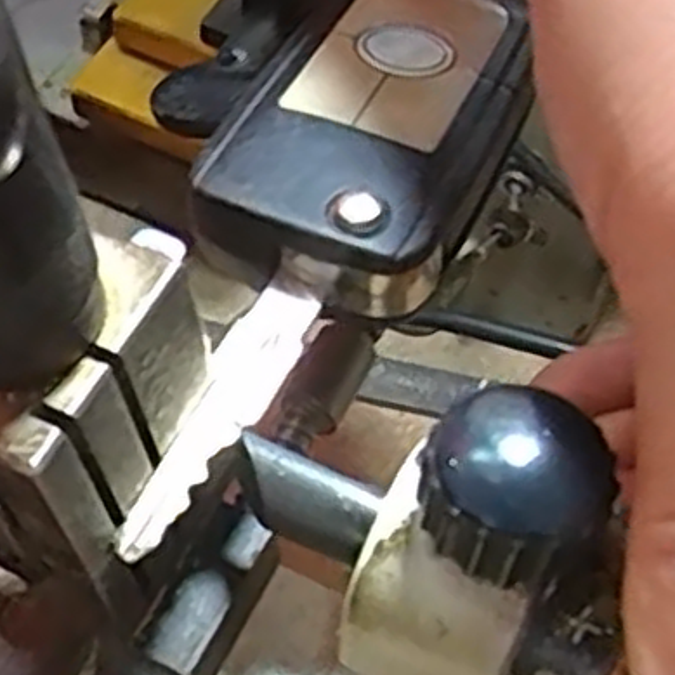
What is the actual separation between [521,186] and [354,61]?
245mm

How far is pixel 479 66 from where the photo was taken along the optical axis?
0.526 feet

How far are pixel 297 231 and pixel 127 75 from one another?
0.332m

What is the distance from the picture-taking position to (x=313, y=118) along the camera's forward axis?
153 millimetres

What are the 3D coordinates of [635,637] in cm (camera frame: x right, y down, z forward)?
(2.7, 2.7, 10.1)

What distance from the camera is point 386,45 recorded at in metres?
0.162

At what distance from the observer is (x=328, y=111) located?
15.5 cm

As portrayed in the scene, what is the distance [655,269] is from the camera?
0.308 ft

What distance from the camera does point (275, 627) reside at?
0.202 metres

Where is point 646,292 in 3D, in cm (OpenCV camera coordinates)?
(2.6, -0.4, 9.5)

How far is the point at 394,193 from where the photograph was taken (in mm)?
145

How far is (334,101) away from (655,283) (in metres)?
0.074

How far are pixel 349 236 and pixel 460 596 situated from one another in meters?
0.048

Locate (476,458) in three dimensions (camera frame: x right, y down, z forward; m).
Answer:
(0.014, 0.012, 0.111)

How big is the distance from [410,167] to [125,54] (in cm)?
33.0

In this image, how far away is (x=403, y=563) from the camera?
0.390ft

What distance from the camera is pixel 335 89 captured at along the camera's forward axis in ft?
0.517

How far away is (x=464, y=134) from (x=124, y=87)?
1.065 feet
